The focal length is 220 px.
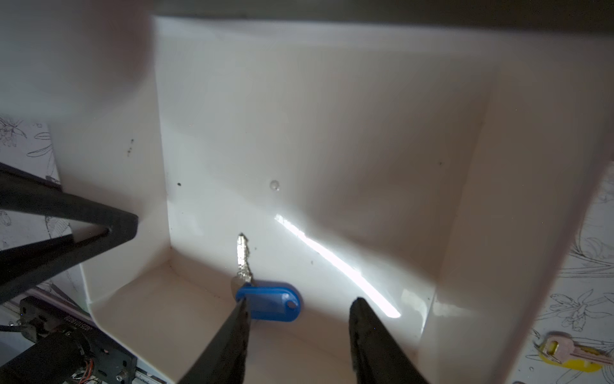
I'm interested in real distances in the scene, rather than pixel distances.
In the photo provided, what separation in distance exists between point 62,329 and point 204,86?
42.1 cm

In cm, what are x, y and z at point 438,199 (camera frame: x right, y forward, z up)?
(5.7, 9.0, -0.4)

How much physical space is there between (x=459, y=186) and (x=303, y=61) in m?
0.082

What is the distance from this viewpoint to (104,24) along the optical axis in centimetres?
9.9

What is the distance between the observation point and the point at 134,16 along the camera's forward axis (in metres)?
0.108

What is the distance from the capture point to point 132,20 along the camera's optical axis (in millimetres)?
108

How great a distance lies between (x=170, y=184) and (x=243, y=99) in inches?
3.17

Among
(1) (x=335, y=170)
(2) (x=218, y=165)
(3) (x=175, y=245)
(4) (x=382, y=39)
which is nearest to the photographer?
(4) (x=382, y=39)

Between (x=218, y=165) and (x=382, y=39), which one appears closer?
(x=382, y=39)

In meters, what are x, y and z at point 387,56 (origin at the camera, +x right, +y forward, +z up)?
(0.033, 0.083, 0.048)

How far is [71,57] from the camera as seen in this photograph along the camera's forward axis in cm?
9.1

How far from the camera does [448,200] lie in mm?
89

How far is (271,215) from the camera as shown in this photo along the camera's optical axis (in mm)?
124

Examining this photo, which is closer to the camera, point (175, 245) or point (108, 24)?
point (108, 24)

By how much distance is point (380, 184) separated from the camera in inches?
3.82

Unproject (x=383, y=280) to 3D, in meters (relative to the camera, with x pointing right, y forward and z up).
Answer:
(0.041, 0.108, -0.043)

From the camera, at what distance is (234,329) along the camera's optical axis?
0.239 feet

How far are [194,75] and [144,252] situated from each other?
11.8 centimetres

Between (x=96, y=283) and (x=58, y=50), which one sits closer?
(x=58, y=50)

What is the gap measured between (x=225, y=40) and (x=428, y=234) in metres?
0.128

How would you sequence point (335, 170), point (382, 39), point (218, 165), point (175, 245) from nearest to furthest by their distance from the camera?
point (382, 39), point (335, 170), point (218, 165), point (175, 245)

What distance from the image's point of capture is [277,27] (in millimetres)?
95

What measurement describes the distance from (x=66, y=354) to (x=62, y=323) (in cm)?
5.5
